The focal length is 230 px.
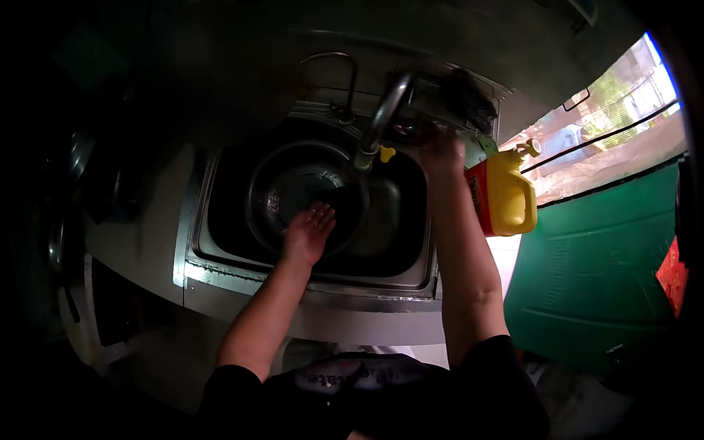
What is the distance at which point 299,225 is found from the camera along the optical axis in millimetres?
401

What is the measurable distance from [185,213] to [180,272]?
0.462ft

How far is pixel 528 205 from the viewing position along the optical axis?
0.862 ft

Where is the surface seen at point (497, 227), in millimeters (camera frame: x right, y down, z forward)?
(243, 28, 313)

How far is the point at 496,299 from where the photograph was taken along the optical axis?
0.235m

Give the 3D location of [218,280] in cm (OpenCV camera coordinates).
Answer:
(-28.4, 14.9, 40.9)

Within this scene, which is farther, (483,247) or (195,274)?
(195,274)

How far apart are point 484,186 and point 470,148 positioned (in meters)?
0.210

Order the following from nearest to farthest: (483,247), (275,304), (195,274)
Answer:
(483,247), (275,304), (195,274)

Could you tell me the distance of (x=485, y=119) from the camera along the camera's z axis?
311 mm

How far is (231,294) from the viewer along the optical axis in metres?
0.412

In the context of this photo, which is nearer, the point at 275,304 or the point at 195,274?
the point at 275,304

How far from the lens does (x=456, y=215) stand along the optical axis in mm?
298

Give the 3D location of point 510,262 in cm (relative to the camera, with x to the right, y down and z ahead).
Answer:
(110.2, 35.0, 123.0)

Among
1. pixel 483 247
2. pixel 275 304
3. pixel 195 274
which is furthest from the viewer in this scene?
pixel 195 274

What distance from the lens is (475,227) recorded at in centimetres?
29.0

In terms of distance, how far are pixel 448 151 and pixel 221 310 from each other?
0.545 m

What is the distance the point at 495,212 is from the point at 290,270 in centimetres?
35.0

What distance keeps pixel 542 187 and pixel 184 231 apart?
75.27 inches

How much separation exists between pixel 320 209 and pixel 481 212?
31.0cm

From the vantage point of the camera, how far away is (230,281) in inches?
16.28

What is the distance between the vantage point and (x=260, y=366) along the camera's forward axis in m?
0.235
